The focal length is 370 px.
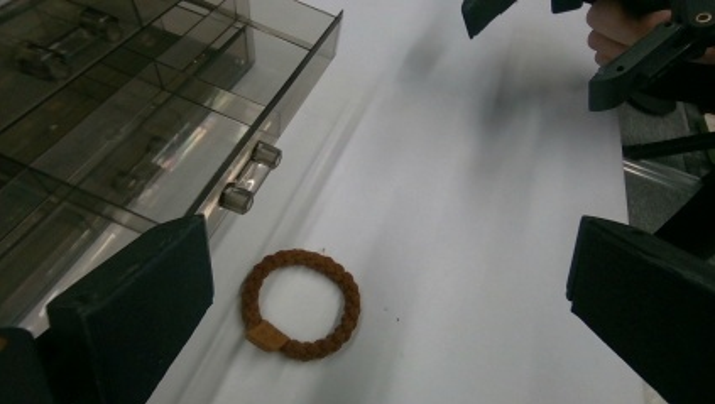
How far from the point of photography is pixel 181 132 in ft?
0.685

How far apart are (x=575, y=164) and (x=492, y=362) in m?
0.159

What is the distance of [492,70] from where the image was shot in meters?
0.302

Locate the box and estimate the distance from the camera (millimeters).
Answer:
(125, 109), 166 millimeters

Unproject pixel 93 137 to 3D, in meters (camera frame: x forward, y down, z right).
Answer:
(0.154, -0.027, -0.112)

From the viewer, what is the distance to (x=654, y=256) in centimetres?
6.8

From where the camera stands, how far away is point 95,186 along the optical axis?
0.535 ft

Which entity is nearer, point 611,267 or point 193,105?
point 611,267

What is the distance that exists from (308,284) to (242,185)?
6.3 cm

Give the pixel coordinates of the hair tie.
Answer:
[301, 305]

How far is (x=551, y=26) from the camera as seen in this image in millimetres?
355

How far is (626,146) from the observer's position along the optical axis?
1.262 m

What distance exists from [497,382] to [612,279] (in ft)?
0.391

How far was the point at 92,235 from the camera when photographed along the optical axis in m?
0.175

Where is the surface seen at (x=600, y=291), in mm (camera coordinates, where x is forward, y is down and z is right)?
(78, 19, 52)

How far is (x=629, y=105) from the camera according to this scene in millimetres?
1410

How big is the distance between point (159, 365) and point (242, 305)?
0.100 meters

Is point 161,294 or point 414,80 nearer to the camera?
point 161,294

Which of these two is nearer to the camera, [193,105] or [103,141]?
[103,141]
